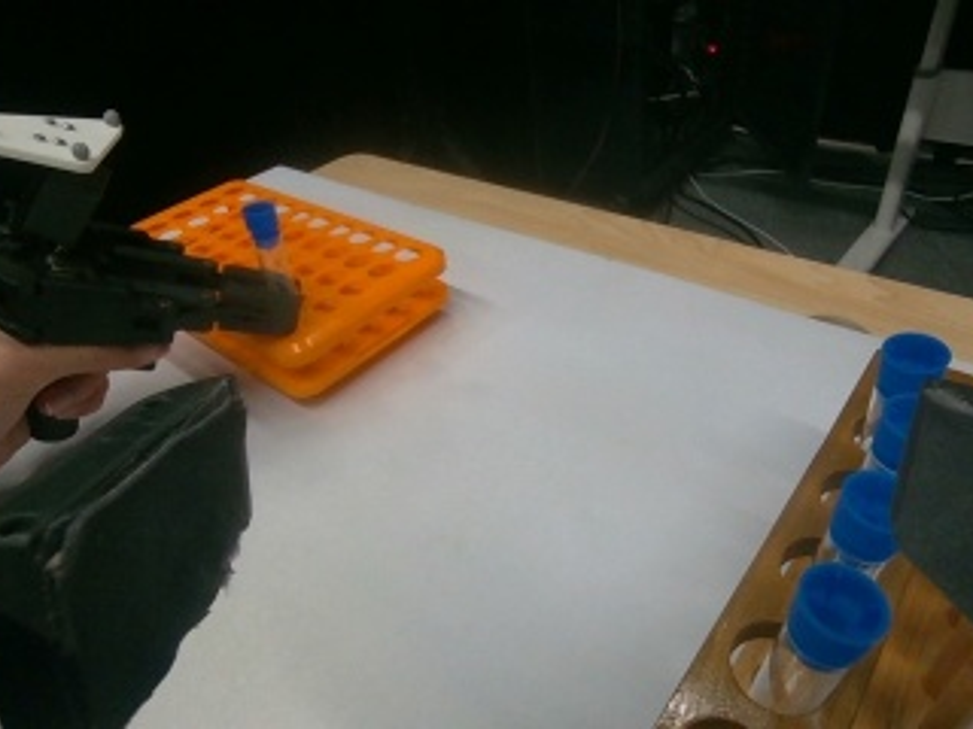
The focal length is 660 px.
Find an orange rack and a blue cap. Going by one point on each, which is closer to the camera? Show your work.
Orange rack: at (366, 271), depth ≈ 39.9 cm
Blue cap: at (840, 615), depth ≈ 12.5 cm
Compare the depths: 12.5 < 39.9
Closer: blue cap
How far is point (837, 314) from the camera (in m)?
0.426
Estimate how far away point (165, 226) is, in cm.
48.7
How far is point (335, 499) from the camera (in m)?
0.324
